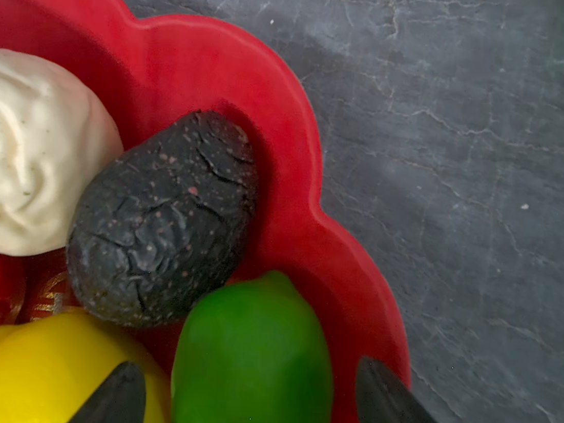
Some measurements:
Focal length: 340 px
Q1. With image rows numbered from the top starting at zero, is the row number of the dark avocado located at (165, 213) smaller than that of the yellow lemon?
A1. yes

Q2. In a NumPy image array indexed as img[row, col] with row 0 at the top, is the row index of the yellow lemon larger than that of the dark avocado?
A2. yes

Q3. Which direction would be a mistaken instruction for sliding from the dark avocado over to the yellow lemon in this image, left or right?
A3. right

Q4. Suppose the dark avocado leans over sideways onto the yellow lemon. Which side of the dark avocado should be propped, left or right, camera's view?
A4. left

